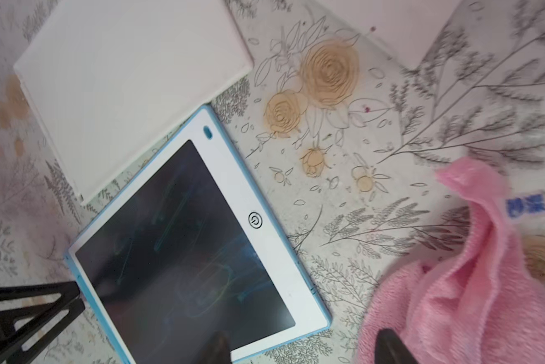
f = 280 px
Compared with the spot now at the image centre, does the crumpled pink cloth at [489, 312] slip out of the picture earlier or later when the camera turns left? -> Earlier.
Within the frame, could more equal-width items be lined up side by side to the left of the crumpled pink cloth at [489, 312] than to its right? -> Yes.
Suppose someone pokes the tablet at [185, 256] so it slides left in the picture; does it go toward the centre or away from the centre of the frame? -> Away from the centre.
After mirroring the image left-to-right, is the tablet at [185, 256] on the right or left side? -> Right.
